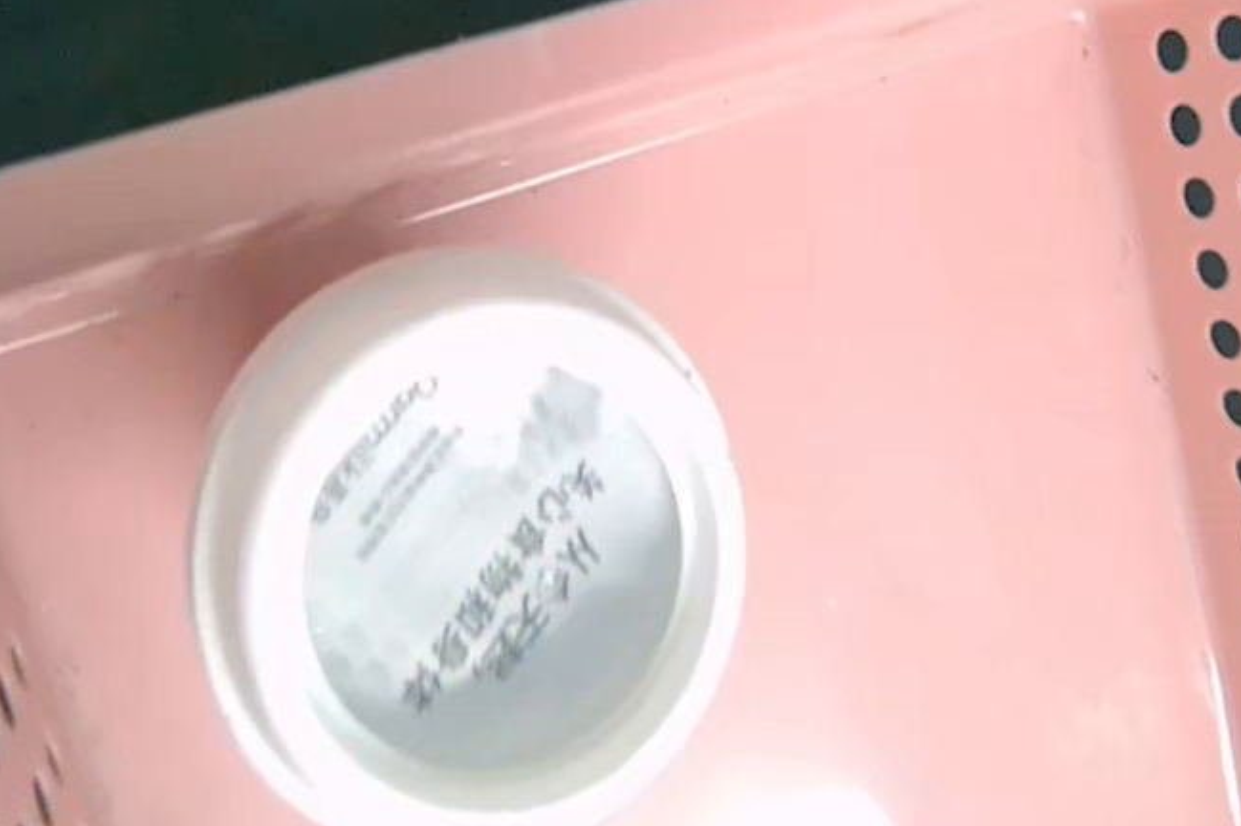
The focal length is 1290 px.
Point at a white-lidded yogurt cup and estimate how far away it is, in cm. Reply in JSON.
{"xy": [475, 528], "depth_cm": 15.7}
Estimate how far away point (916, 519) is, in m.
0.266
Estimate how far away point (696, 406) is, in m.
0.160
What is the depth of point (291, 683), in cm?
14.5
